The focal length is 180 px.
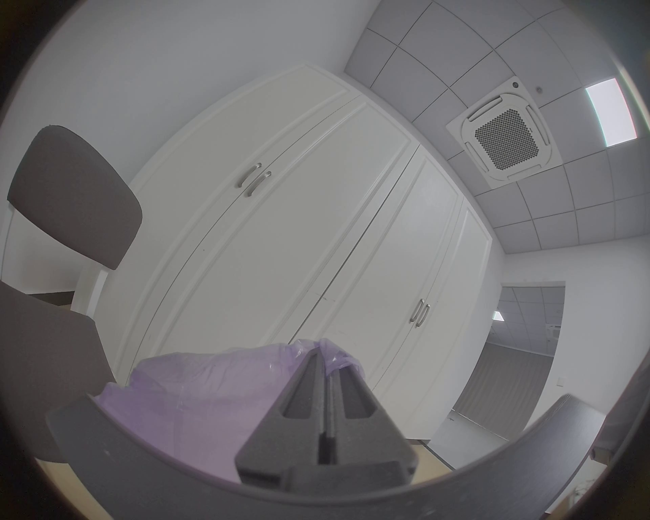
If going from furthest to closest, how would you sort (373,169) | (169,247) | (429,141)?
(429,141) > (373,169) > (169,247)

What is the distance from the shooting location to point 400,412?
61.4cm

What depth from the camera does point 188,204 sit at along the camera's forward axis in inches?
17.60

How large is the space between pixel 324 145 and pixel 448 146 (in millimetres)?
1773

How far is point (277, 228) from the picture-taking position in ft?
1.712

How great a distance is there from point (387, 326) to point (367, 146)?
72.5cm

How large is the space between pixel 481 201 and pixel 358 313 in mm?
2348

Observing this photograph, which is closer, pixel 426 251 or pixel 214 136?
pixel 214 136

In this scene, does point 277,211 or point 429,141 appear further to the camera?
point 429,141

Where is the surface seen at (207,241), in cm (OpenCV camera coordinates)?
(-34.9, -5.7, 46.0)

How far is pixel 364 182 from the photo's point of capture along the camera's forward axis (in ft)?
2.031

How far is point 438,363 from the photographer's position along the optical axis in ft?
2.248

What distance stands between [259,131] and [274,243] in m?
0.420

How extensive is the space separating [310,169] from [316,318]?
50.1cm

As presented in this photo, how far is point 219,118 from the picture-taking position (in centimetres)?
48.1

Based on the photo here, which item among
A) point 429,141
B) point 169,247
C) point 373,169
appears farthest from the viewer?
point 429,141

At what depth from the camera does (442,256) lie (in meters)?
0.714

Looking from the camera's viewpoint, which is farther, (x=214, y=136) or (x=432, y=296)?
(x=432, y=296)

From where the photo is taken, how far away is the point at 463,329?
745 mm

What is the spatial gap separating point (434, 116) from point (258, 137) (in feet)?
5.929

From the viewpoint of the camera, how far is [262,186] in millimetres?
516

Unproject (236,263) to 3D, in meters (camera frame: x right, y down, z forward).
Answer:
(-0.257, 0.008, 0.482)

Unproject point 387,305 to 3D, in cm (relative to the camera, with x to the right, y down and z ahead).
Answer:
(23.0, 16.5, 61.3)
